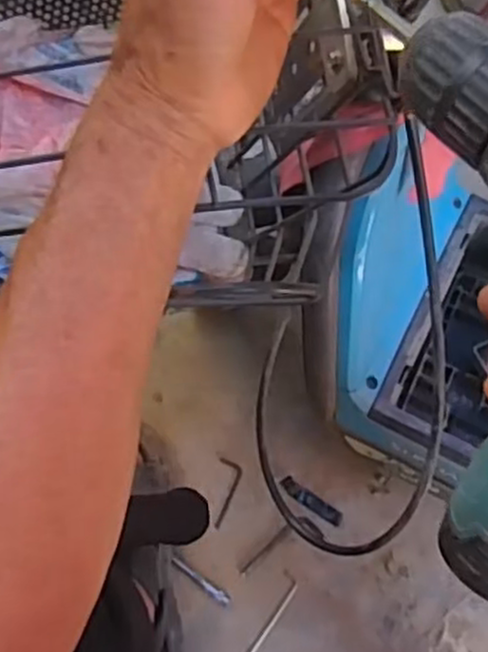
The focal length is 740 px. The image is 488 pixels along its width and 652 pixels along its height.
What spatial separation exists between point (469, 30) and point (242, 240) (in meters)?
0.340

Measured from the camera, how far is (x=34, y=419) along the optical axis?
278 mm

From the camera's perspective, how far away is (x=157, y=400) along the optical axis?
34.44 inches

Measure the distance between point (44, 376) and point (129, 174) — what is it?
83 mm

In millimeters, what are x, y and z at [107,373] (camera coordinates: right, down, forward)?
(-54, 18, 297)

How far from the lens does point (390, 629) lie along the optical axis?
794 millimetres

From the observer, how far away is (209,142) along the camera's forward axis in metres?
0.306

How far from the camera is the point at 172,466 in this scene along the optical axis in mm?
848

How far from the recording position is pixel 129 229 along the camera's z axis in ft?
0.956

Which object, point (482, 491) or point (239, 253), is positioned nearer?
point (482, 491)

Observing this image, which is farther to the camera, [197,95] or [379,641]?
[379,641]

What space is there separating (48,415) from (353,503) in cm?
60.9

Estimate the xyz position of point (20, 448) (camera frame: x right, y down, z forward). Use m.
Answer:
(-0.080, 0.044, 0.275)

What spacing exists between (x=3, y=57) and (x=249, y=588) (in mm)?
581

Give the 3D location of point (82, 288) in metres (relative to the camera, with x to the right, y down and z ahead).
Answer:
(-0.062, -0.015, 0.287)

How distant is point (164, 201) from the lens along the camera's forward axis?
297mm

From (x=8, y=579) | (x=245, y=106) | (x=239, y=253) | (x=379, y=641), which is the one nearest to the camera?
(x=8, y=579)

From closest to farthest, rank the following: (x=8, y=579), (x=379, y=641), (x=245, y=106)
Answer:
(x=8, y=579) → (x=245, y=106) → (x=379, y=641)

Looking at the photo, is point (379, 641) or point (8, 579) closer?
point (8, 579)

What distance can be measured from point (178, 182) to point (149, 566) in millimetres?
552

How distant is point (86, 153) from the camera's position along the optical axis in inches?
11.24

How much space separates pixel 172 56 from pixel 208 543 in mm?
655

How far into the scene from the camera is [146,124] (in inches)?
11.20
